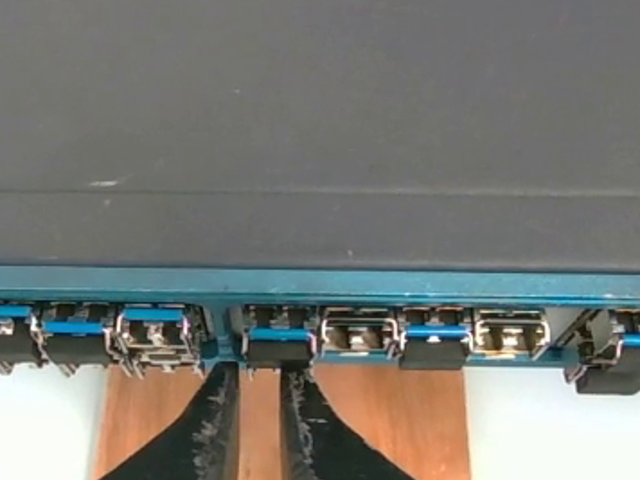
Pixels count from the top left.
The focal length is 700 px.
The point at [394, 302] — depth?
12.6 cm
distance from camera to the point at [326, 479]?
8.3 cm
Distance from camera to the point at [13, 446]: does it exceed 100 cm? (Y/N)
N
what is distance of the point at [108, 231] to the camera
12.6 cm
Need the closer of the point at [531, 18] and the point at [81, 313] to the camera.
the point at [81, 313]
Can you estimate how far the point at [531, 18] is from the point at [326, 479]?
11.2 cm
